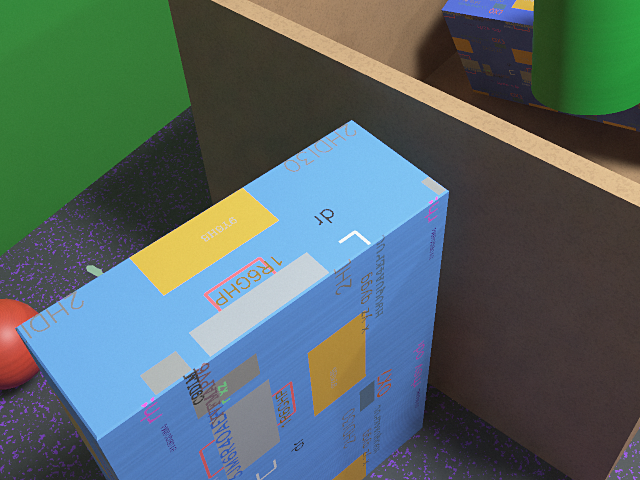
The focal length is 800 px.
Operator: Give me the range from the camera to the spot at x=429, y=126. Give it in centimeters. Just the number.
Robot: 35.2
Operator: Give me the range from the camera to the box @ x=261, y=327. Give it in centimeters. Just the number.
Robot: 28.9
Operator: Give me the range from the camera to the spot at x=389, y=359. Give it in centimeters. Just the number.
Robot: 38.7
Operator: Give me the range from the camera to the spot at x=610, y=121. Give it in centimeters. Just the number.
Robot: 59.8
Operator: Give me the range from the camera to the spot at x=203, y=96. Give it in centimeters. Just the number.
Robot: 46.8
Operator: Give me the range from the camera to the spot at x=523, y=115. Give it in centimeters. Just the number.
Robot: 65.7
